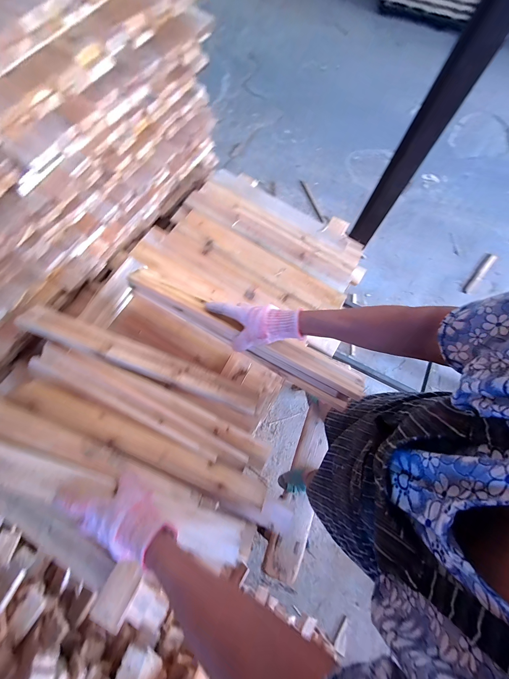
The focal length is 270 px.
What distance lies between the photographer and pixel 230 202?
29.00 inches

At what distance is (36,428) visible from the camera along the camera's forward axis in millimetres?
460

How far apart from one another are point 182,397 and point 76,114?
0.530 metres

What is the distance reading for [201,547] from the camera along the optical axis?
41.3 cm

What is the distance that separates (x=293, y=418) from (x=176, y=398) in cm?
128.7

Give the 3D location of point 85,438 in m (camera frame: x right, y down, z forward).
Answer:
(-0.296, 0.173, 0.468)

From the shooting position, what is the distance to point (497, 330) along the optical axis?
0.258 m

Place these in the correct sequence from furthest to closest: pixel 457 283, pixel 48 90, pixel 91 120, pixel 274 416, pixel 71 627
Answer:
1. pixel 457 283
2. pixel 274 416
3. pixel 71 627
4. pixel 91 120
5. pixel 48 90

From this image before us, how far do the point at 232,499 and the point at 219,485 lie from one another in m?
0.032

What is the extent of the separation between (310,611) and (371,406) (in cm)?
136.1

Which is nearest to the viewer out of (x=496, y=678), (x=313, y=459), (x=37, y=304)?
(x=496, y=678)

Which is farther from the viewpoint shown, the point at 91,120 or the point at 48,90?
the point at 91,120

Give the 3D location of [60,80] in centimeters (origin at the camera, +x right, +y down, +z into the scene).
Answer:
(-28.6, -38.3, 39.5)

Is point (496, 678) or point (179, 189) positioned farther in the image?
point (179, 189)

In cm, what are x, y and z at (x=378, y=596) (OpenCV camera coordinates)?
(13.1, 27.1, 28.3)

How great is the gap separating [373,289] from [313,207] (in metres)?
0.851

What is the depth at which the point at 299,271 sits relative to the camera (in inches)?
27.56

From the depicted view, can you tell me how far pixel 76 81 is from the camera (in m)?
0.402

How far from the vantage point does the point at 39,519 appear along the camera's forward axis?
1.590 ft

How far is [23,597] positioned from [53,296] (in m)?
0.869

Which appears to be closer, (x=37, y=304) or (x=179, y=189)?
(x=37, y=304)

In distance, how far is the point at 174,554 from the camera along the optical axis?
335 millimetres

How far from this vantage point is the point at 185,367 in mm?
552
